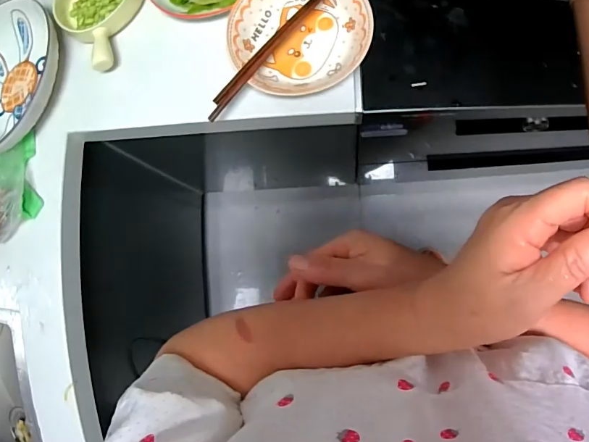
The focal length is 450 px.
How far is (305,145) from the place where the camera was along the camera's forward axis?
1217 millimetres

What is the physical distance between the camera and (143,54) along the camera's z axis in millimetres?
566

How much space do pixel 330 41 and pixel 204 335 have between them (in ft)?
1.25

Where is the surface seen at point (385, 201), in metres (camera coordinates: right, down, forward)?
(0.249, -0.053, 1.205)

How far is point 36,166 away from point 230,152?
778 millimetres

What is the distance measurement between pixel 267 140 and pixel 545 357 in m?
1.04

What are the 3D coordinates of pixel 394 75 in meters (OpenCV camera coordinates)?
(0.115, -0.172, 0.498)

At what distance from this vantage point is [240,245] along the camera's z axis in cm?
128.6

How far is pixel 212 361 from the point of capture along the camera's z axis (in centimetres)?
28.2

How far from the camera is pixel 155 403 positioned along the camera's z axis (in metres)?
0.22

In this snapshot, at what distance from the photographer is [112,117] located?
22.61 inches

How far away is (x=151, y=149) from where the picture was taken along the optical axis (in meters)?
0.93

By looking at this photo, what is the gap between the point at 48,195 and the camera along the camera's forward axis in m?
0.54

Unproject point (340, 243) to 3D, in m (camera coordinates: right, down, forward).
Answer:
(0.033, 0.016, 0.317)

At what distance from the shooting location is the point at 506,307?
0.18m
